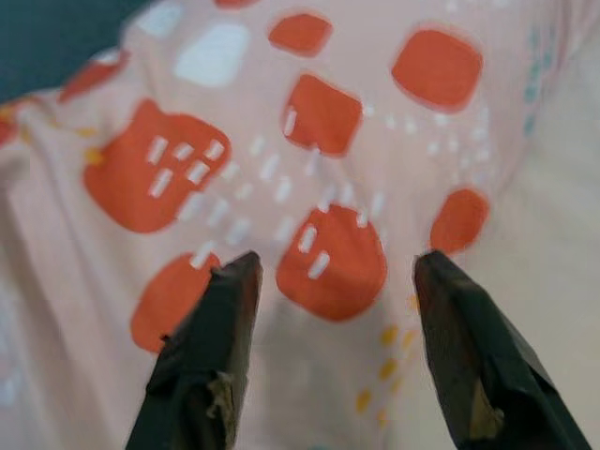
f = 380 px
Looking through the camera, the surface at (x=69, y=108) is about 8.1 inches away.
The real-world distance between the surface at (x=108, y=412) and the surface at (x=149, y=120) is approximately 5.9 inches.
For the surface at (x=108, y=412) versus the surface at (x=392, y=44), the deeper object is the surface at (x=392, y=44).
The distance between the lens and the surface at (x=149, y=120) is 8.4 inches.
The surface at (x=509, y=53) lies at roughly 9.8 inches from the camera.
In the real scene, the surface at (x=69, y=108) and the surface at (x=392, y=44) are separated by 7.6 inches, point to point.
